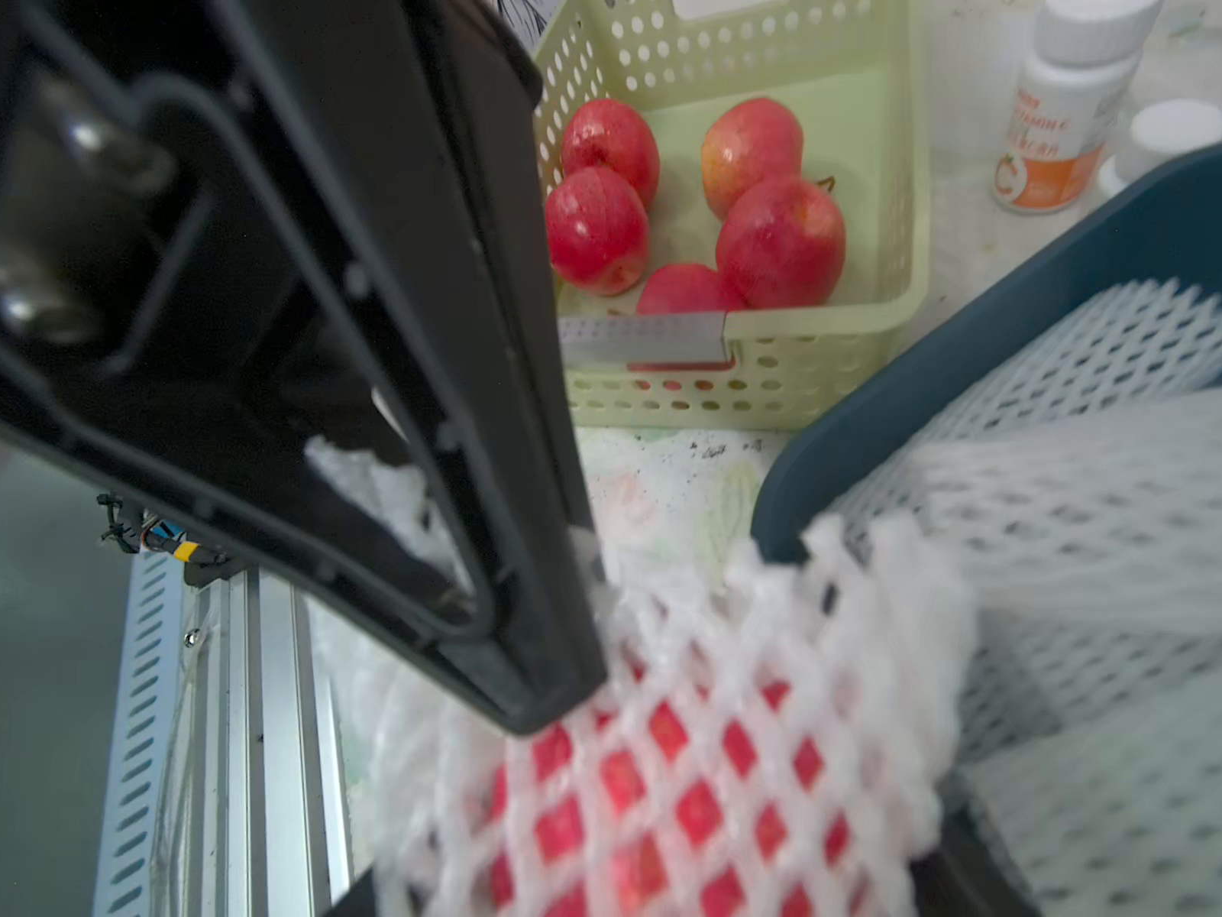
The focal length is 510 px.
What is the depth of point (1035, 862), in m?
0.103
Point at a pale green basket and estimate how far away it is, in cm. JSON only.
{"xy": [822, 55], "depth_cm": 34.6}
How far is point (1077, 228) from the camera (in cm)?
18.4
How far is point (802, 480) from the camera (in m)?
0.177
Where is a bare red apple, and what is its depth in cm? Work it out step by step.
Position in the image: (755, 138)
Endpoints: (702, 179), (797, 121)
Size in pixels = √((797 - 702)² + (179 - 121)²) = 111 px
Real size ≈ 5.6 cm
Distance = focal length × real size / size in pixels = 510 × 5.6 / 111 = 25.7 cm
